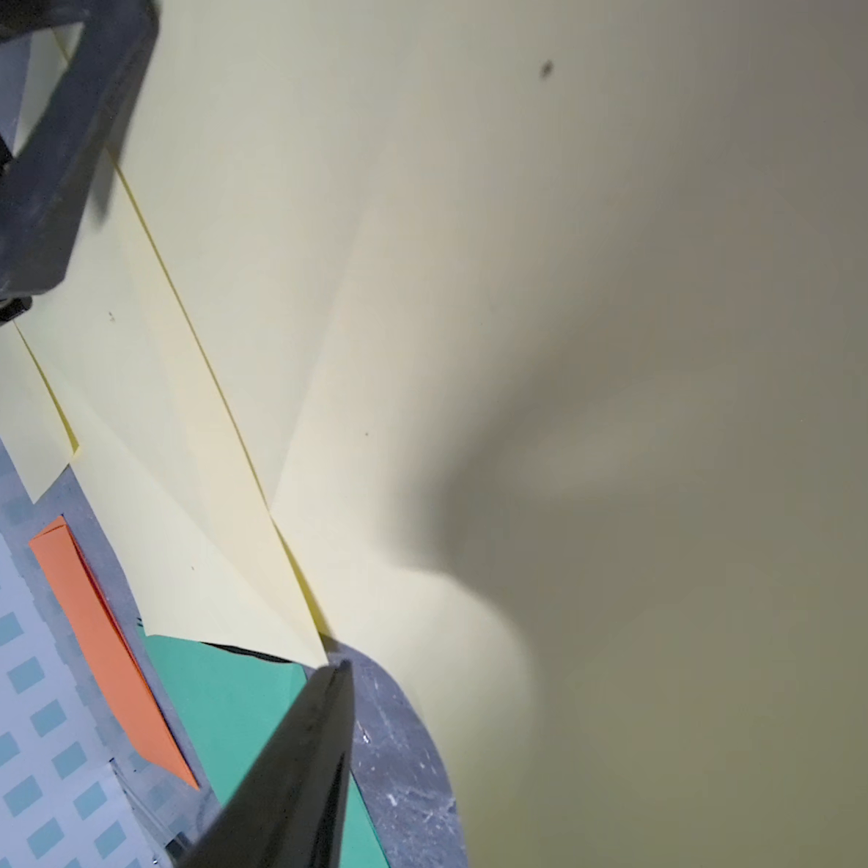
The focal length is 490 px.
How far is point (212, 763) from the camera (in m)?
0.30
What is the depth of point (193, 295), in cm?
13.2
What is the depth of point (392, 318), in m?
0.09
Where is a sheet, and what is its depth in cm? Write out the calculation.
Pixel: (70, 569)
Edges: (44, 529), (165, 769)
Apparent span = √((165 − 44)² + (769 − 529)²) = 269 px
Real span ≈ 20.6 cm
Distance from the camera = focal length × real span / apparent span = 490 × 20.6 / 269 = 37.5 cm
